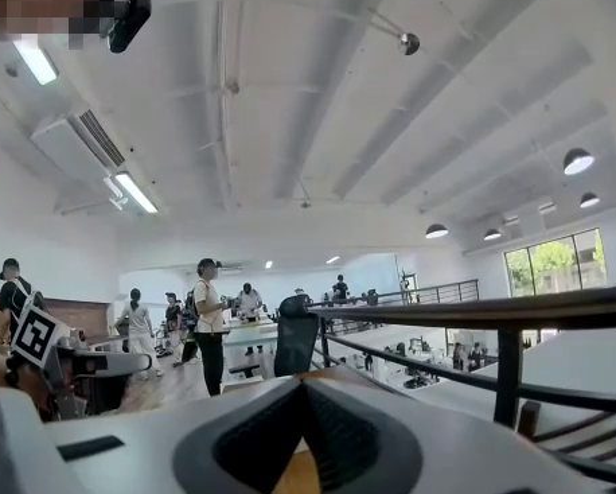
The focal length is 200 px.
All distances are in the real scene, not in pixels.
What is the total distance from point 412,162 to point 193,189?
14.424 feet

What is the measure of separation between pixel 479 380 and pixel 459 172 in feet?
16.181

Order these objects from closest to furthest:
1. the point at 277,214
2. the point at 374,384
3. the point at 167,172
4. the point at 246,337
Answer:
the point at 374,384 → the point at 246,337 → the point at 167,172 → the point at 277,214

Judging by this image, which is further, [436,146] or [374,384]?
[436,146]

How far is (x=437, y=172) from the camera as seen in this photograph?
384.7 centimetres

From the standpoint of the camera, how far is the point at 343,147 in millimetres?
3519

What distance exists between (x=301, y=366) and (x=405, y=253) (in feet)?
16.002

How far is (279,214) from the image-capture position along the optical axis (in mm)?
4670

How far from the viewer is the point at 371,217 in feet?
17.008

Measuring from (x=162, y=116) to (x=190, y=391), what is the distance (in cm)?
367.0

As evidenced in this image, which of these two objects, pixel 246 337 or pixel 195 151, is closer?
pixel 246 337

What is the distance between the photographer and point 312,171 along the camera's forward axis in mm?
4019

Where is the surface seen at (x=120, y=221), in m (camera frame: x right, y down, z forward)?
(-4.178, -0.712, 3.569)

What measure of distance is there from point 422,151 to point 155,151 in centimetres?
459.8

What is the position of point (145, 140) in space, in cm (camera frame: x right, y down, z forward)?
(-218.8, -153.8, 221.3)

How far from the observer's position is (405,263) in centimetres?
516.5

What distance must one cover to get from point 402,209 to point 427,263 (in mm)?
1615

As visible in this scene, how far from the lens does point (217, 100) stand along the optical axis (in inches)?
77.97

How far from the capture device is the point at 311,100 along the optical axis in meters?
2.476

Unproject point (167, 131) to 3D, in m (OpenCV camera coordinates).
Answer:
(-1.842, -1.607, 2.237)

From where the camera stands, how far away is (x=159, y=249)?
3.748 meters

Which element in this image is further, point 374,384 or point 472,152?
point 472,152

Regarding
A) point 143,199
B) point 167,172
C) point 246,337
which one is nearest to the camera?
point 246,337
